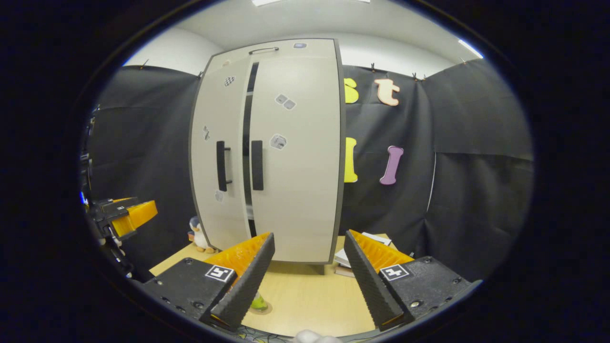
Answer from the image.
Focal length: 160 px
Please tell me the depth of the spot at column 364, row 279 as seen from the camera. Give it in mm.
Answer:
74 millimetres
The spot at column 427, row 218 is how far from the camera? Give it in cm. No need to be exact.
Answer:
88 centimetres
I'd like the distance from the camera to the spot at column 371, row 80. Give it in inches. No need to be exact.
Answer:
33 inches
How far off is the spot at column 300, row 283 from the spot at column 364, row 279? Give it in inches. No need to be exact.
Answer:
24 inches
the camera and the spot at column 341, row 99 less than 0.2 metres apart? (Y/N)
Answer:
N
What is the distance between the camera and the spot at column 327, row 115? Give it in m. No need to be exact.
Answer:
0.38 metres
